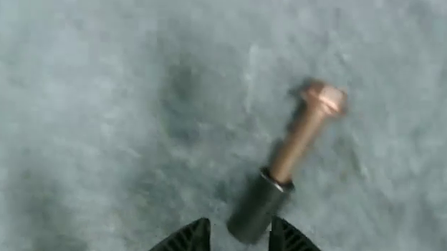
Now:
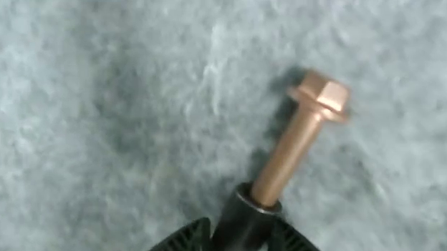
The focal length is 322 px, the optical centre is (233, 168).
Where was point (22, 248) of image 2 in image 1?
[88, 210]
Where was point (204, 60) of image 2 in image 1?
[241, 71]
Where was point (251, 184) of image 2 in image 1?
[270, 166]
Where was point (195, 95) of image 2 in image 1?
[233, 96]
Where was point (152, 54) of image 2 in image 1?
[206, 65]
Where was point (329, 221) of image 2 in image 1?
[327, 198]
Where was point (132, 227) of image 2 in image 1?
[173, 195]
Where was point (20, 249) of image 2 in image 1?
[86, 211]
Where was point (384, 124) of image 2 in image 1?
[371, 123]
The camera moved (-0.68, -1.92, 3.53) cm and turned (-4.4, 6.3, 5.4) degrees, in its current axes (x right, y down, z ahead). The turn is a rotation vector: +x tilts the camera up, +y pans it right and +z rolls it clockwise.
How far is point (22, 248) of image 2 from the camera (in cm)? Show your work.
In image 1: (88, 210)
Lens distortion: small
Corrected for the turn = (88, 210) rotated by (4.4, -6.3, -5.4) degrees = (48, 203)
Disparity in y = 203 - 248 = -45 px
Pixels from centre = 203 - 168 = 35 px
Depth = (focal length * move down - pixels from centre * move ahead) / disparity = (322 * (-1.92) - 35 * 3.53) / (-45) = (-618.24 - 123.55) / (-45) = -741.79 / (-45) = 16.5 cm
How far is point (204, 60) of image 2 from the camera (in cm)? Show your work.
In image 1: (241, 71)
Lens distortion: small
Corrected for the turn = (241, 71) rotated by (4.4, -6.3, -5.4) degrees = (195, 44)
Disparity in y = 44 - 60 = -16 px
Pixels from centre = 44 - 168 = -124 px
Depth = (focal length * move down - pixels from centre * move ahead) / disparity = (322 * (-1.92) - (-124) * 3.53) / (-16) = (-618.24 - (-437.72)) / (-16) = -180.52 / (-16) = 11.3 cm
